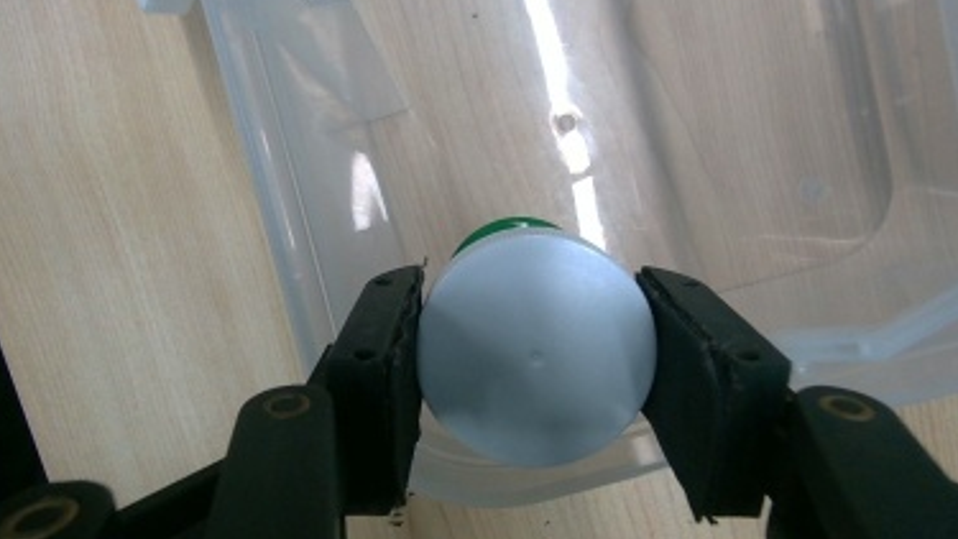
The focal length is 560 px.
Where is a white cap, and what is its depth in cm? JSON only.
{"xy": [537, 333], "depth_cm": 8.4}
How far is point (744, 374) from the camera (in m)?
0.068
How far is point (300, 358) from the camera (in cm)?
20.2
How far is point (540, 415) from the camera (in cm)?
8.5
